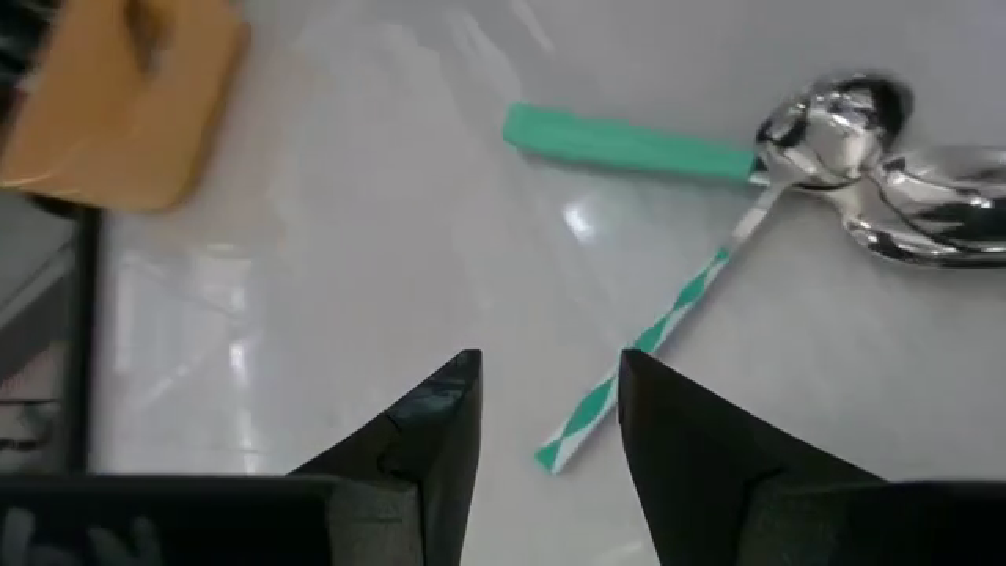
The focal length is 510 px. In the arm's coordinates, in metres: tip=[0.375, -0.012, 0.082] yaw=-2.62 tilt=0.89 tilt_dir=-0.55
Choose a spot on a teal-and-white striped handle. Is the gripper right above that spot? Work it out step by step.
Teal-and-white striped handle: pixel (594, 406)
Going straight down, the gripper lands at: (657, 423)
Error right in the image ≈ -0.021 m
Error up in the image ≈ 0.007 m
Image right, in the arm's axes = (cos(yaw), sin(yaw)) = (cos(-2.62), sin(-2.62)) = (-0.867, -0.498)
Image up, in the arm's axes = (-sin(yaw), cos(yaw)) = (0.498, -0.867)
Move = error right × image right + error up × image up = -0.021 × (-0.867, -0.498) + 0.007 × (0.498, -0.867) = (0.022, 0.004) m
New position = tip + move = (0.375, -0.012) + (0.022, 0.004) = (0.397, -0.008) m
Distance to move = √(0.022² + 0.004²) = 0.022 m
Lined up (within 0.02 m)? 0.022 ≥ 0.02, so no
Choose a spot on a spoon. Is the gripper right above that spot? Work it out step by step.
Spoon: pixel (923, 209)
Going straight down, the gripper lands at: (657, 423)
Error right in the image ≈ 0.085 m
Error up in the image ≈ 0.052 m
Image right, in the arm's axes = (cos(yaw), sin(yaw)) = (cos(-2.62), sin(-2.62)) = (-0.867, -0.498)
Image up, in the arm's axes = (-sin(yaw), cos(yaw)) = (0.498, -0.867)
Move = error right × image right + error up × image up = 0.085 × (-0.867, -0.498) + 0.052 × (0.498, -0.867) = (-0.048, -0.087) m
New position = tip + move = (0.375, -0.012) + (-0.048, -0.087) = (0.327, -0.099) m
Distance to move = √((-0.048)² + (-0.087)²) = 0.099 m
Lined up (within 0.02 m)? 0.099 ≥ 0.02, so no
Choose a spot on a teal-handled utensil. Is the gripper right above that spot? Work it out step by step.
Teal-handled utensil: pixel (563, 135)
Going straight down, the gripper lands at: (657, 423)
Error right in the image ≈ -0.021 m
Error up in the image ≈ 0.116 m
Image right, in the arm's axes = (cos(yaw), sin(yaw)) = (cos(-2.62), sin(-2.62)) = (-0.867, -0.498)
Image up, in the arm's axes = (-sin(yaw), cos(yaw)) = (0.498, -0.867)
Move = error right × image right + error up × image up = -0.021 × (-0.867, -0.498) + 0.116 × (0.498, -0.867) = (0.076, -0.090) m
New position = tip + move = (0.375, -0.012) + (0.076, -0.090) = (0.451, -0.102) m
Distance to move = √(0.076² + (-0.090)²) = 0.118 m
Lined up (within 0.02 m)? 0.118 ≥ 0.02, so no
